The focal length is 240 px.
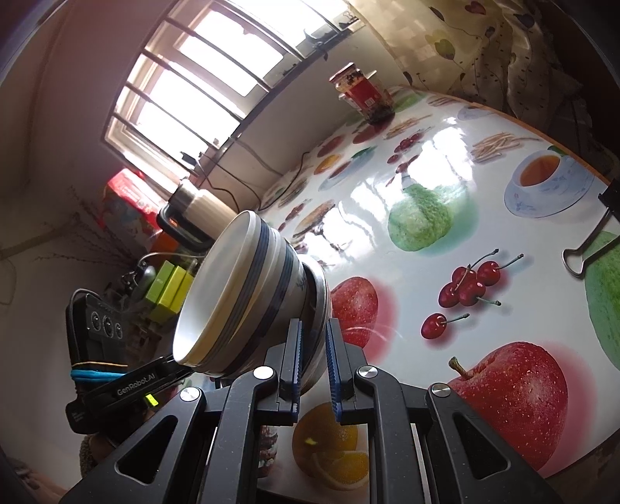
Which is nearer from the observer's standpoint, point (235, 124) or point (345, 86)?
point (345, 86)

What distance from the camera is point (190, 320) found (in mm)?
168

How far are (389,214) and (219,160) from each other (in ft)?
2.288

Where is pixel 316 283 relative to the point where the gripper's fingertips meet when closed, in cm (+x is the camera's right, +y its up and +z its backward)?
(0.3, 2.5, -1.1)

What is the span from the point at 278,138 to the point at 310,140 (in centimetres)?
10.3

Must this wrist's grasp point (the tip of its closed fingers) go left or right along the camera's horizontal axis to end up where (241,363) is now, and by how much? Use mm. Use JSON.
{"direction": "left", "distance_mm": 37}

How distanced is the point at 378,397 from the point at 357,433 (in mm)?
98

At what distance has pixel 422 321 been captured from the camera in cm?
14.7

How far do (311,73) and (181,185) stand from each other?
48.4 centimetres

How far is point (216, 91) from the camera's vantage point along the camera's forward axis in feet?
1.980

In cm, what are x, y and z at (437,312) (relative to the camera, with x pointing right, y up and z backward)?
(8.5, -3.3, -14.1)

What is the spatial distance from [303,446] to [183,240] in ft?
1.775

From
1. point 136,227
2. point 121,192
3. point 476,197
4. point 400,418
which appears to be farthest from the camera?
point 136,227

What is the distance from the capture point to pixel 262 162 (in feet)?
2.373

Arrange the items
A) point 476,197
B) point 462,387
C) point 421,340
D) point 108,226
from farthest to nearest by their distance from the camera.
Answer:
point 108,226 > point 476,197 > point 421,340 > point 462,387

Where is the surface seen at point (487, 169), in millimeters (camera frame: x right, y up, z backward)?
(161, 86, -159)

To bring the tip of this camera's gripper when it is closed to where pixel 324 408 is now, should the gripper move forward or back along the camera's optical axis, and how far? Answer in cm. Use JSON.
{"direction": "forward", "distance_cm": 3.1}

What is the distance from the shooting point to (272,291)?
11.4 cm

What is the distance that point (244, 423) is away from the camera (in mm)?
52

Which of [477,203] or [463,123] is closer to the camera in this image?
[477,203]

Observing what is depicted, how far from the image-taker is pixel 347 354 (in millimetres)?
88

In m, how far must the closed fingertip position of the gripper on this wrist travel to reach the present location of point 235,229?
0.089

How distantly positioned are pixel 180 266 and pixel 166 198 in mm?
336

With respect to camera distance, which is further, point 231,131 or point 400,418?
point 231,131

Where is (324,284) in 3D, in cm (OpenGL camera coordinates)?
(0.9, -1.2, -13.8)

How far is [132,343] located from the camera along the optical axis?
36.33 inches

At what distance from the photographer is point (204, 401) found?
0.207ft
